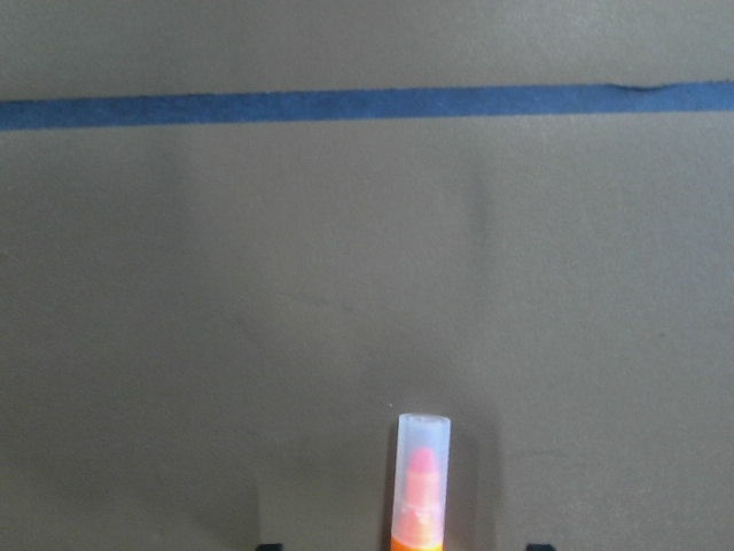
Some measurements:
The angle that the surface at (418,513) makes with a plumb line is 81 deg.
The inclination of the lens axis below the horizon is 85 deg.
